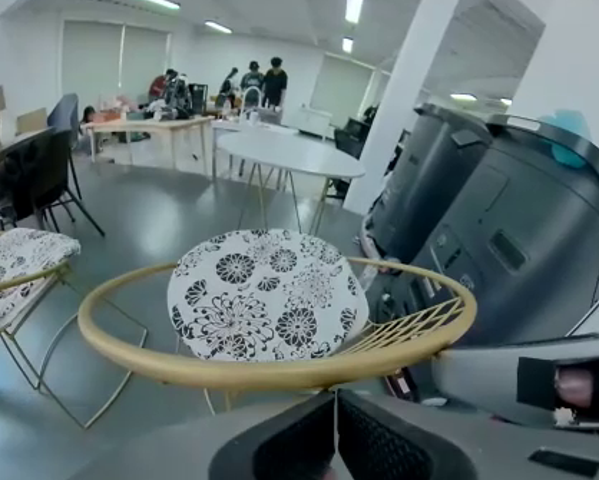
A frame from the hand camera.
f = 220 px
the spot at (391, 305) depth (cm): 75.8
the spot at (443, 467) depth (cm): 2.9
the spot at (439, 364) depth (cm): 9.7
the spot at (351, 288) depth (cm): 43.9
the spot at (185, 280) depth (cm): 39.7
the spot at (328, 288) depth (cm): 43.7
